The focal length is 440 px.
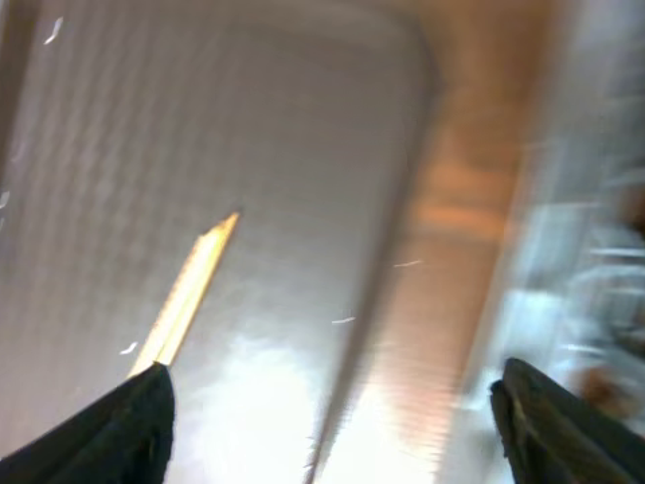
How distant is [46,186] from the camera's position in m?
0.31

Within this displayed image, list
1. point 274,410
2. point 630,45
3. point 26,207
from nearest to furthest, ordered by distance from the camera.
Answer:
point 630,45 < point 274,410 < point 26,207

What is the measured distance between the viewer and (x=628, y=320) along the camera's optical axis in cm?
23.5

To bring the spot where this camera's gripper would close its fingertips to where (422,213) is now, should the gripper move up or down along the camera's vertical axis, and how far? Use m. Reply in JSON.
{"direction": "up", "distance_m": 0.052}

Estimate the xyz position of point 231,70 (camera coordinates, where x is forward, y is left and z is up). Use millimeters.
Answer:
(278, 58, 109)

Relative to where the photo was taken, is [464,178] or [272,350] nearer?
[464,178]

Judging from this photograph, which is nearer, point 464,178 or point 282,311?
point 464,178

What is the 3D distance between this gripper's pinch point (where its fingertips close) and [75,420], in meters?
0.05

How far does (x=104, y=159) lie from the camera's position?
0.977 feet

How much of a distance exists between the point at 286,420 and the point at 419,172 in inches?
7.03

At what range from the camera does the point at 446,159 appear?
0.26 meters

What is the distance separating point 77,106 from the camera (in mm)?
299

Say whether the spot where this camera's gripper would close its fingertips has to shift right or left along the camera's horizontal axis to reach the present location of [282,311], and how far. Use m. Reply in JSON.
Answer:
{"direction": "left", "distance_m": 0.026}

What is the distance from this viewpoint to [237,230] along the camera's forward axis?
283mm

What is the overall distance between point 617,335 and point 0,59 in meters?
0.42

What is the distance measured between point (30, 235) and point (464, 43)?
31.8cm

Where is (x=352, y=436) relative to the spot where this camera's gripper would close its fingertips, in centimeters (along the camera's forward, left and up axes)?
(18.4, -1.9, -9.0)

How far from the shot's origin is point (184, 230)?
0.29m

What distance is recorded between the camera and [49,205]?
307 mm

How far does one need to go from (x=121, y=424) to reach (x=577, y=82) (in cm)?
27.1

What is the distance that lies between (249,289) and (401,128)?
13.9 cm

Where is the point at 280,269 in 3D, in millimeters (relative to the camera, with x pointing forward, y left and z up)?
(280, 27, -18)

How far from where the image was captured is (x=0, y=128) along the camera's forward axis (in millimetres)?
307

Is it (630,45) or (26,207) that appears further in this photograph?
(26,207)

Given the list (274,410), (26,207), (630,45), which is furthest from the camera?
(26,207)

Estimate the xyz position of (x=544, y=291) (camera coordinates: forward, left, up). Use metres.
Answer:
(0.250, -0.129, -0.028)
